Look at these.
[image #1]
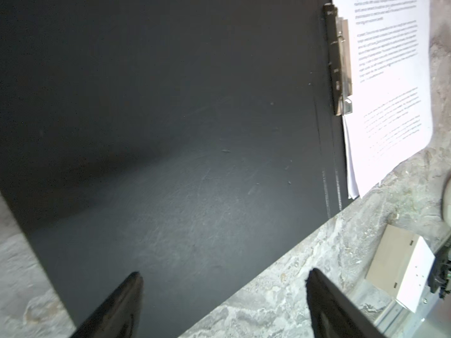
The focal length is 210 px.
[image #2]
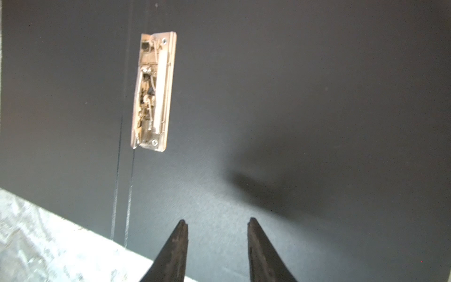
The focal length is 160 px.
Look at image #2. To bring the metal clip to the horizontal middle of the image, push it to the right.
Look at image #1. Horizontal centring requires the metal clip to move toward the left.
